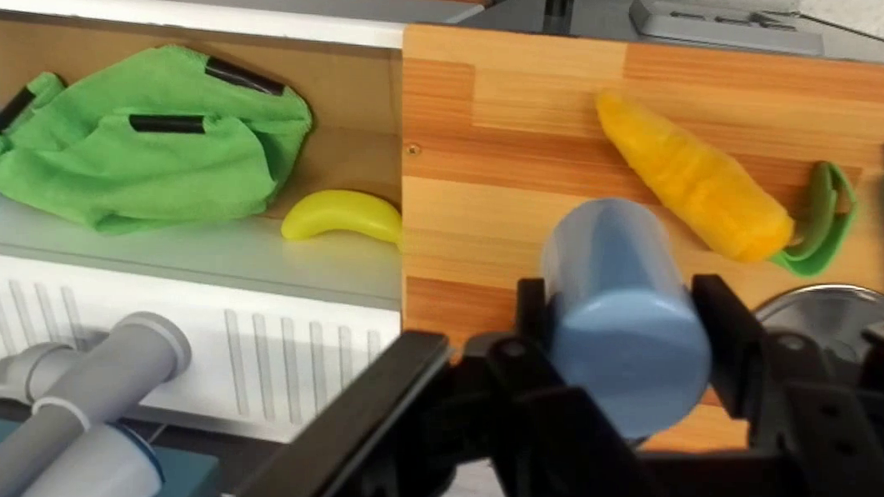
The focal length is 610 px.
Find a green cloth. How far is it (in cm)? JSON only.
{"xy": [173, 158], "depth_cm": 41.5}
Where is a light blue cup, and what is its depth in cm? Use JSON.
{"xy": [631, 357], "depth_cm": 14.8}
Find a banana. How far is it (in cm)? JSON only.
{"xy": [343, 215], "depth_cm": 43.1}
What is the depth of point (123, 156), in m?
0.42
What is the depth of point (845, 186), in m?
0.28
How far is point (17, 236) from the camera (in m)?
0.41
